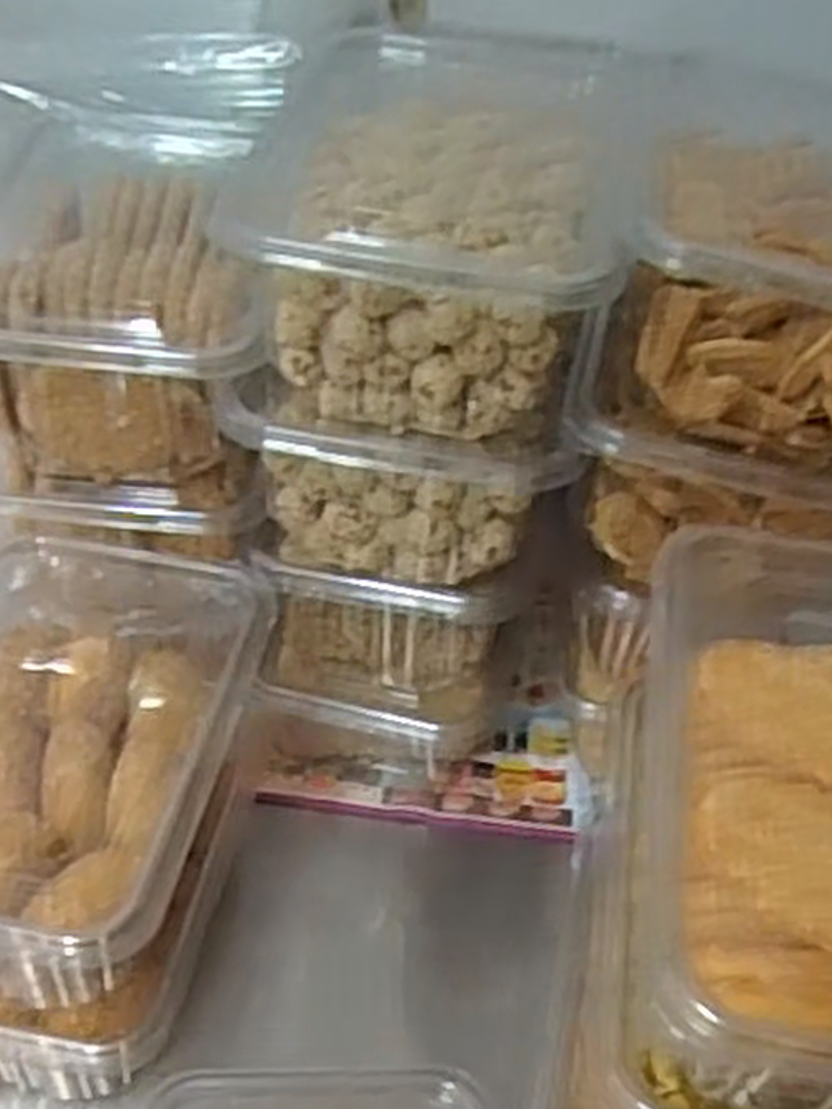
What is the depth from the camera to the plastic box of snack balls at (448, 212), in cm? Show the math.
Opposite edges: (212, 231), (624, 231)
Real span across the line of sight ≈ 18.5 cm
Span in the image = 624 - 212 = 412 px
Focal length ≈ 1240 px
Distance from the camera = focal length * real span / span in the image = 1240 * 18.5 / 412 = 55.7 cm
